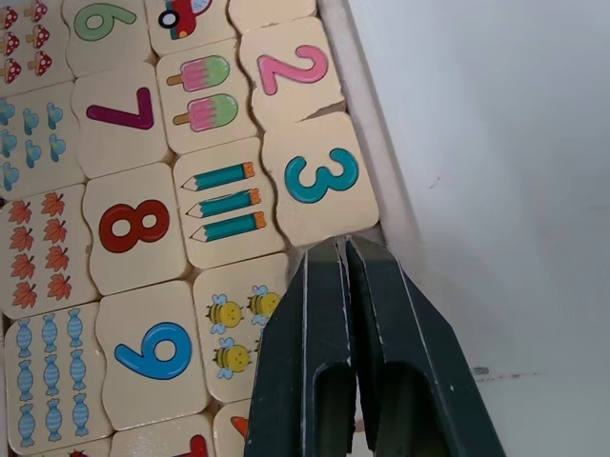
The extra depth of pixel [269, 239] over pixel [409, 325] is four centimetres.
The depth of pixel [167, 329] is ten centimetres.
From the lens, pixel [353, 45] is about twelve centimetres away.
The z-distance from the camera to pixel [96, 211] is eleven centimetres.
The 3D distance between pixel [167, 329] and pixel [236, 217] comes to four centimetres.
The real-world distance between pixel [353, 45] and pixel [398, 221] is approximately six centimetres.
The camera is separated from pixel [398, 221] by eleven centimetres.
